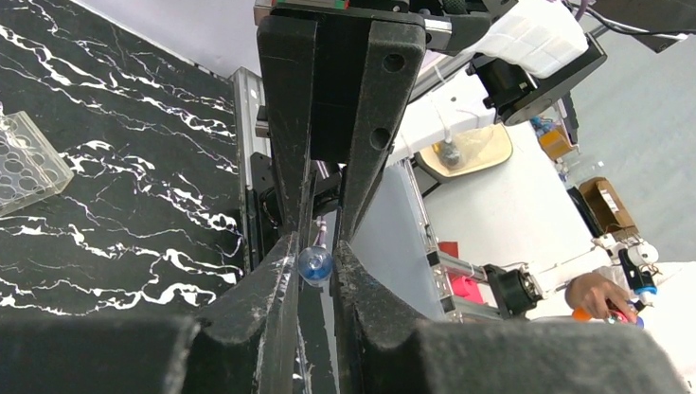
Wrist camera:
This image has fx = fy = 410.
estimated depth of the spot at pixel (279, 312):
8 cm
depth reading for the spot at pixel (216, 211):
52 cm
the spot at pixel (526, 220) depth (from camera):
251 cm
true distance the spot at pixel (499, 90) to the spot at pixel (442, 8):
25 cm
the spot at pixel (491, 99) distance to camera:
48 cm
